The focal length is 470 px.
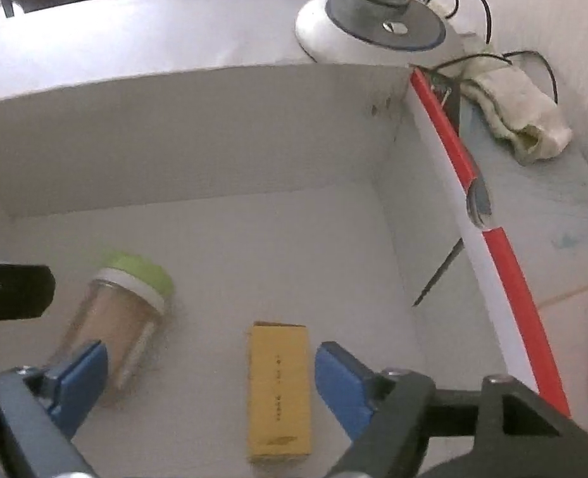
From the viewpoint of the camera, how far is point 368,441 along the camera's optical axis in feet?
0.23

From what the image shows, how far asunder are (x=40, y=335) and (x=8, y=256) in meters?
0.07

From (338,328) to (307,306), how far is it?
0.02 metres

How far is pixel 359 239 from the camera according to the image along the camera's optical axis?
31.4 centimetres

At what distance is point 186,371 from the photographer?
251 millimetres

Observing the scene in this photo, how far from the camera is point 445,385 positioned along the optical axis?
0.25 metres

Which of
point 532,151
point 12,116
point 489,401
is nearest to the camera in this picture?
point 489,401

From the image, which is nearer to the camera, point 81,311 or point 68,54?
point 81,311

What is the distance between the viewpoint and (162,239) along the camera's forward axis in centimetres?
29.8

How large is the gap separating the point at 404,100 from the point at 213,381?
0.20 metres

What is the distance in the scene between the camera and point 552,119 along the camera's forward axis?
404mm

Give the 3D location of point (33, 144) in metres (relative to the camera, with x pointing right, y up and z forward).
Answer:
(-0.154, 0.058, 0.248)

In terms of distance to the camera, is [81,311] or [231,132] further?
[231,132]

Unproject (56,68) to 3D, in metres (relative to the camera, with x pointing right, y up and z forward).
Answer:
(-0.223, 0.166, 0.391)

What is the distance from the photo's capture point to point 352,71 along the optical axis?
25.5cm

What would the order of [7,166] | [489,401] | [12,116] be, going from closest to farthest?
1. [489,401]
2. [12,116]
3. [7,166]

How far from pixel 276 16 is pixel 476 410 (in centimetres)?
46.9

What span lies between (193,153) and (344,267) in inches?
4.67

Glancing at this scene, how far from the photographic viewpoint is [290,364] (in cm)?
23.0

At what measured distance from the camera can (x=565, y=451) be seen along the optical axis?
0.205 feet

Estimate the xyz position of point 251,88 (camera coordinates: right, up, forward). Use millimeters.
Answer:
(-22, 84, 254)

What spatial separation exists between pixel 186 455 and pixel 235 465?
27 mm

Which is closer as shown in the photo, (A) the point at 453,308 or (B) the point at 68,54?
(A) the point at 453,308
